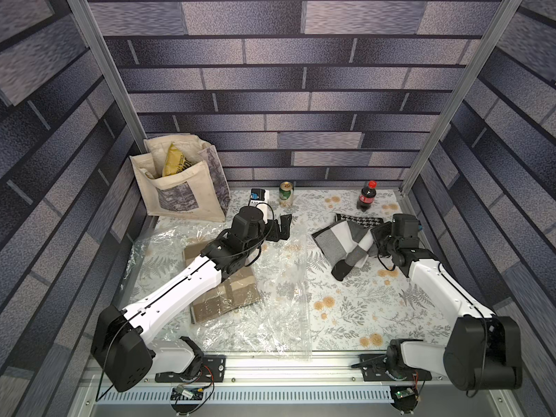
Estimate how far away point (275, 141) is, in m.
1.081
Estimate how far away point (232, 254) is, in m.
0.555
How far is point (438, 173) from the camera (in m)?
1.031
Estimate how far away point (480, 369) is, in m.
0.410
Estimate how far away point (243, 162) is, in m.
1.162
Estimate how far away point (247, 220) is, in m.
0.550
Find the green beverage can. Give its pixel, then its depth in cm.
(286, 189), 108.6 cm
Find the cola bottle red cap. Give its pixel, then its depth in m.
(368, 195), 1.068 m
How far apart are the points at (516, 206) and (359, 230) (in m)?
0.444
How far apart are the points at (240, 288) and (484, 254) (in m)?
0.797
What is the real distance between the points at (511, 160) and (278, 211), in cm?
79.8
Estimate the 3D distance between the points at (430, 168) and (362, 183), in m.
0.289
